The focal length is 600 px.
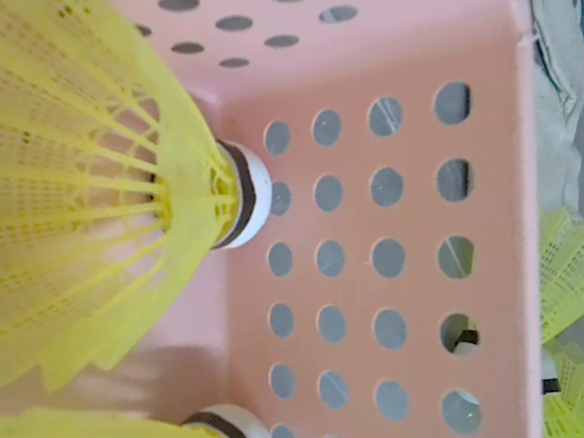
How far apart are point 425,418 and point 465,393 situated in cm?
1.0

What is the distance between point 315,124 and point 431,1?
0.129ft

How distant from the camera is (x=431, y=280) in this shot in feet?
0.430

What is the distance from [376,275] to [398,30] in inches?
1.95

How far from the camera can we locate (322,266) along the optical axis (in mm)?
148

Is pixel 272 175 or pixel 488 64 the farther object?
pixel 272 175

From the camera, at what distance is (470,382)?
0.412 ft

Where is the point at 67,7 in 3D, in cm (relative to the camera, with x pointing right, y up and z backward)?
(-3.9, 3.4, -10.0)

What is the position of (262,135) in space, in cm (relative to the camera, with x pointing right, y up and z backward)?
(-0.9, 2.0, -15.8)

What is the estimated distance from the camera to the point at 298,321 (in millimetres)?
151

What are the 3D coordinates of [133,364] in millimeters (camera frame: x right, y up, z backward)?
(-40, -34, -142)

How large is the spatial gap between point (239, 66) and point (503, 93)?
0.192 ft

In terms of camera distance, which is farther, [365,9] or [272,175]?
[272,175]

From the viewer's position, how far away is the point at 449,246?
13.2 centimetres

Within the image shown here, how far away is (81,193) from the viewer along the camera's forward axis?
11.8 centimetres

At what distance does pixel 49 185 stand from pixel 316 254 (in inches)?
2.60

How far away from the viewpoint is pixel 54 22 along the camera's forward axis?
0.325ft

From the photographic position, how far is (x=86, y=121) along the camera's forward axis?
0.114 m

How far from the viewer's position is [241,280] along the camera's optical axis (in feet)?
0.533

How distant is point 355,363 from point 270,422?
0.102ft
